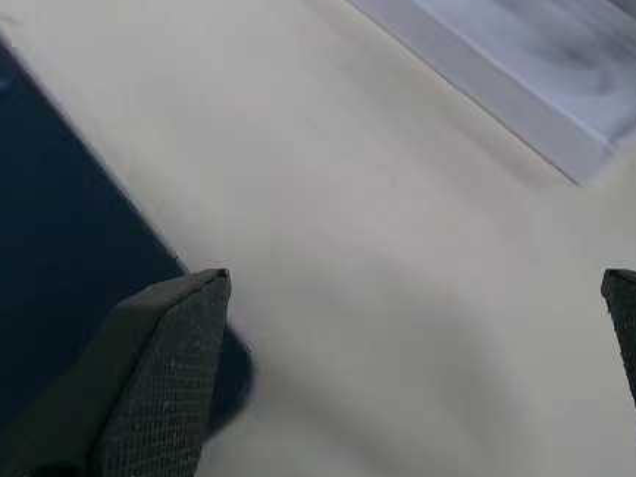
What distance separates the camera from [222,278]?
10.2 centimetres

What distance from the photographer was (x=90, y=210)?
0.15m

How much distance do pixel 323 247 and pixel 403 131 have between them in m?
0.07

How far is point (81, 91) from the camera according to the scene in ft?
0.60

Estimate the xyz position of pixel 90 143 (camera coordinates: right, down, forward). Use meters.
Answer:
(-0.065, -0.027, 0.171)

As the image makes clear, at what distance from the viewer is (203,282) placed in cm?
9.6

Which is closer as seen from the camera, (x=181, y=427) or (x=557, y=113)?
(x=181, y=427)

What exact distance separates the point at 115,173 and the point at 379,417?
98 mm

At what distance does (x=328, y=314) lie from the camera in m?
0.15

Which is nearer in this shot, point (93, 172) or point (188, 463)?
point (188, 463)

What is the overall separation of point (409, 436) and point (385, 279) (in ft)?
0.15

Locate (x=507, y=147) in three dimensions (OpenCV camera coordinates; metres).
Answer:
(0.071, -0.034, 0.212)

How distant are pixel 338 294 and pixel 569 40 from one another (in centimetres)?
17.5

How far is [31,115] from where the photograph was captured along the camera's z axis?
0.553ft

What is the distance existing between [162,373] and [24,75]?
5.51 inches

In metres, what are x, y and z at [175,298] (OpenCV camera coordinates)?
(-0.020, 0.008, 0.083)

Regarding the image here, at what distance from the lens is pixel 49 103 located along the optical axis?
6.79 inches

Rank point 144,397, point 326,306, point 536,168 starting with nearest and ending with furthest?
point 144,397 < point 326,306 < point 536,168

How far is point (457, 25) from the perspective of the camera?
0.24 meters

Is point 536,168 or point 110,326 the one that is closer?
point 110,326

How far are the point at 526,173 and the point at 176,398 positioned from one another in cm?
16.5

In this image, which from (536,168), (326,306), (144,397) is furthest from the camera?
(536,168)

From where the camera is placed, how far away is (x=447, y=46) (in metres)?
0.22
